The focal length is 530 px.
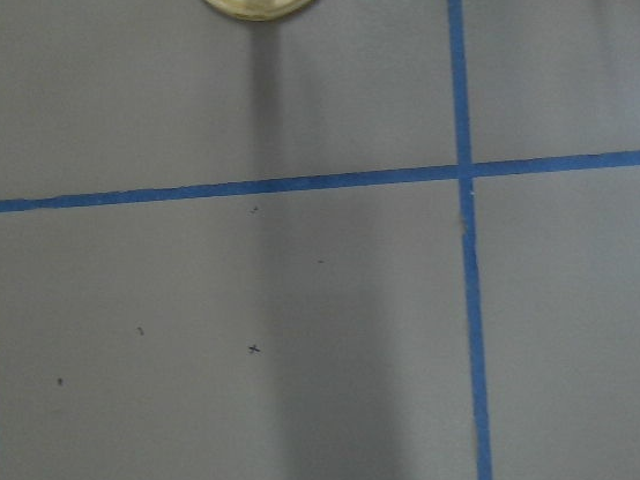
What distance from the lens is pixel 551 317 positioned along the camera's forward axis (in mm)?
371

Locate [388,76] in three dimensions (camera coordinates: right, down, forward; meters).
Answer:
(0.051, -0.122, 0.398)

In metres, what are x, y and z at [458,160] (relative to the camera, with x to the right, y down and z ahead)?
(0.101, -0.058, 0.386)

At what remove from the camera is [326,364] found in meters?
0.400

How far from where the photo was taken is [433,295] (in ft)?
1.269

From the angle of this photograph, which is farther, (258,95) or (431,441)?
(258,95)

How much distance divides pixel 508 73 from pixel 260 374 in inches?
11.39

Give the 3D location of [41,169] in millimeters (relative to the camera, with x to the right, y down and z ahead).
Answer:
(-230, -59, 450)

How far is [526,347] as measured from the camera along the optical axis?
14.71 inches

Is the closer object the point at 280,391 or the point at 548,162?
the point at 548,162

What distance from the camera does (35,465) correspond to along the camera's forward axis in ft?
1.454

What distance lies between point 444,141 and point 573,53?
108mm

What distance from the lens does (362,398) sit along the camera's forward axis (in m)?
0.395

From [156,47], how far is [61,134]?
0.106 meters

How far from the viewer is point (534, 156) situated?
0.376 m

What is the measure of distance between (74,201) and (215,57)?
164 millimetres

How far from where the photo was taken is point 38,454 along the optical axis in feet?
1.453

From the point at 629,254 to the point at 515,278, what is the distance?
0.255 feet

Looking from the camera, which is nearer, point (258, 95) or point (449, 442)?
point (449, 442)

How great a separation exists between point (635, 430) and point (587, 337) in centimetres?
7.1

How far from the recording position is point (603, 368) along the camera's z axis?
0.364 m
